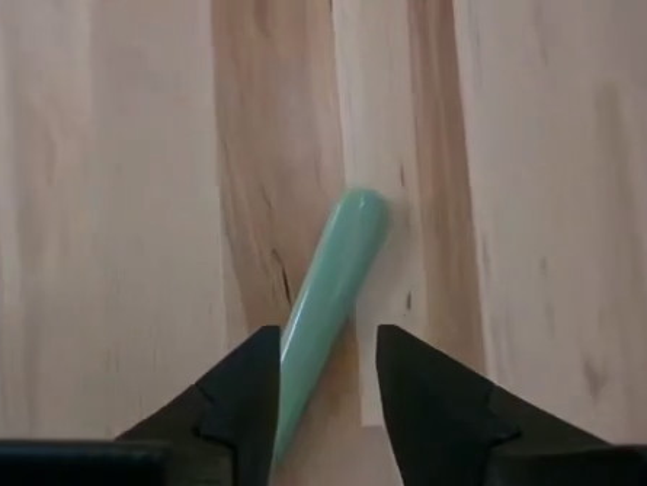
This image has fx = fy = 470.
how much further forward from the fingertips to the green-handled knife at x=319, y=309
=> 44 millimetres
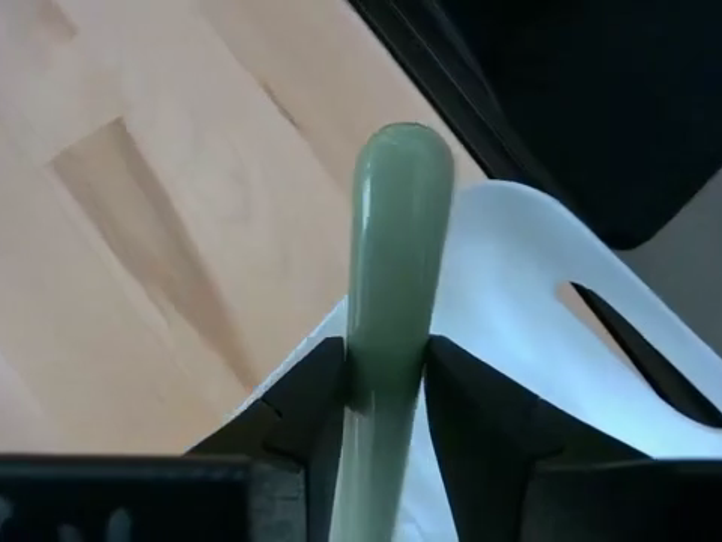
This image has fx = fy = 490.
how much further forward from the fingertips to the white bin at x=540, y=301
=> 73 millimetres
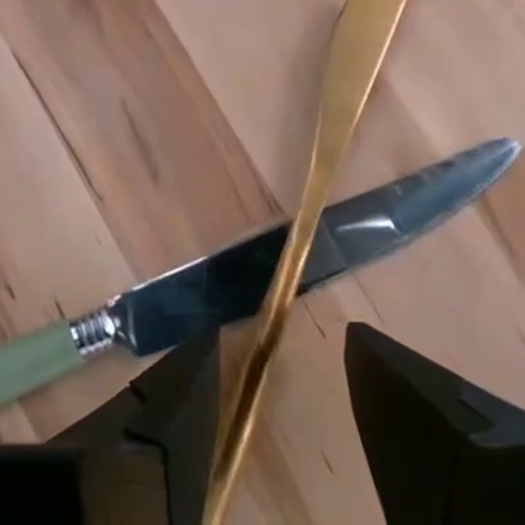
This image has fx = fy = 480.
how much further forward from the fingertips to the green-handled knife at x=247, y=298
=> 19 millimetres
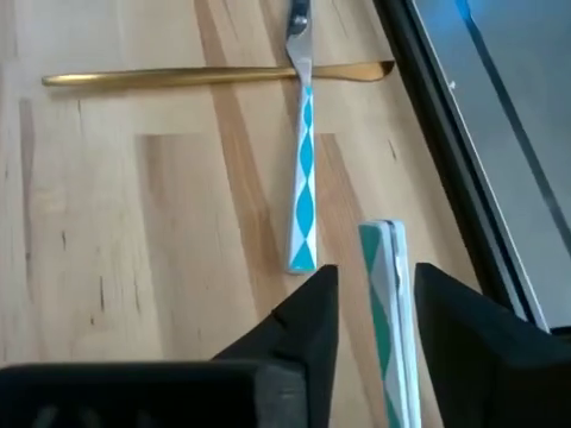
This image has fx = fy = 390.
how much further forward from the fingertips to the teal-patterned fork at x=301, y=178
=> 116 millimetres
